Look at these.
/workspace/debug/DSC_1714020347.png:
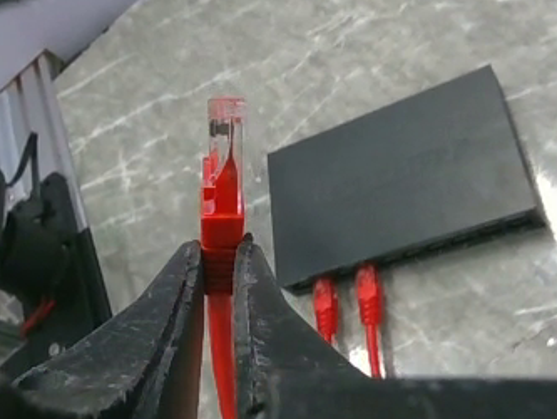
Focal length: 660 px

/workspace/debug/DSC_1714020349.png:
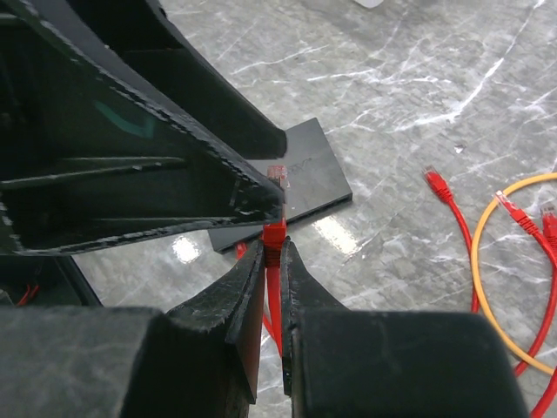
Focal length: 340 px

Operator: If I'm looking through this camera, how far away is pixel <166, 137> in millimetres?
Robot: 98 mm
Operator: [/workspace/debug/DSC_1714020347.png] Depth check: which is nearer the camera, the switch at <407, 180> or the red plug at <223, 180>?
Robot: the red plug
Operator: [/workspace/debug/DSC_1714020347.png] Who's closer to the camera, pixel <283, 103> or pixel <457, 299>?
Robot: pixel <457, 299>
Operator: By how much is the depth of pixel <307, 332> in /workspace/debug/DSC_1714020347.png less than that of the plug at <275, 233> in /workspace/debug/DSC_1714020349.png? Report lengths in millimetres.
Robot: 44 mm
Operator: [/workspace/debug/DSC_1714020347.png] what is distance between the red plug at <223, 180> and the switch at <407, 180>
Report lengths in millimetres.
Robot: 276 mm
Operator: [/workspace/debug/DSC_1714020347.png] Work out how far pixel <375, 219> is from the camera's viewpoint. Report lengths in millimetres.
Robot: 396 mm
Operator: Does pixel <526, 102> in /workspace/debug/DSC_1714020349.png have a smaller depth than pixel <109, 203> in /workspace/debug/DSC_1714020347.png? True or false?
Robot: true
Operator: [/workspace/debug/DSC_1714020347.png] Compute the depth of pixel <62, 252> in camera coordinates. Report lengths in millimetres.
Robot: 542 mm
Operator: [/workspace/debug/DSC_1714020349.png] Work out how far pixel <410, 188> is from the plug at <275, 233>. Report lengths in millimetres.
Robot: 274 mm
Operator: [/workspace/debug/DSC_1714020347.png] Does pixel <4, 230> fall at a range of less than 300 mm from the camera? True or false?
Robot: false
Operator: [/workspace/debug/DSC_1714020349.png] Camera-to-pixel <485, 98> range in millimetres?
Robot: 385 mm
